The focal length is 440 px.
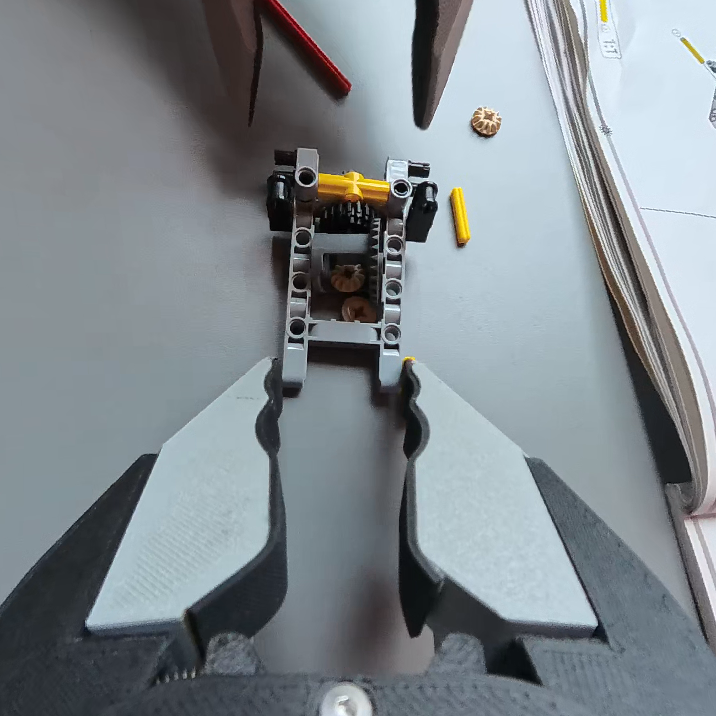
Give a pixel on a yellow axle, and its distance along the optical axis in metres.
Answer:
[460,216], 0.185 metres

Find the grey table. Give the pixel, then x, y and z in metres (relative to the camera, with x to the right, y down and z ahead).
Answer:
[72,278], at (-0.098, -0.026, 0.153)

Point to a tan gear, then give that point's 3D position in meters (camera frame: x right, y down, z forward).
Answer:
(485, 121), at (0.054, -0.098, 0.203)

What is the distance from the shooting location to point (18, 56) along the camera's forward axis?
17.8 centimetres

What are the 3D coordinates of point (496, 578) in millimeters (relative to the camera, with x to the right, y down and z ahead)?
(21, 35, 66)

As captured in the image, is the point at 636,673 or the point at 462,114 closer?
the point at 636,673

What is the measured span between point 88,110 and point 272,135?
0.068m

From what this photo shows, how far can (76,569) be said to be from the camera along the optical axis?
0.065 meters

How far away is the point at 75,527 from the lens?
7.2 cm

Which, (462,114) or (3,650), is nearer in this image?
(3,650)

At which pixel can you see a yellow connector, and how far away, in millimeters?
[353, 186], 156 millimeters

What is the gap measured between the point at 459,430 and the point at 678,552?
0.396 feet

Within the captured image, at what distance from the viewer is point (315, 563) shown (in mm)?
135

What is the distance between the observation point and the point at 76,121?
6.81 inches

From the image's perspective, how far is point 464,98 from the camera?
21.1 centimetres

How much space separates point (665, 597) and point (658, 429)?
129 mm

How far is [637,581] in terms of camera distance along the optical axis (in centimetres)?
6.7

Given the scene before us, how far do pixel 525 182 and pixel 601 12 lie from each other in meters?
0.097

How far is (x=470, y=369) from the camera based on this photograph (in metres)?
0.168

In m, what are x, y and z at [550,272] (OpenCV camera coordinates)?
(0.078, -0.033, 0.189)
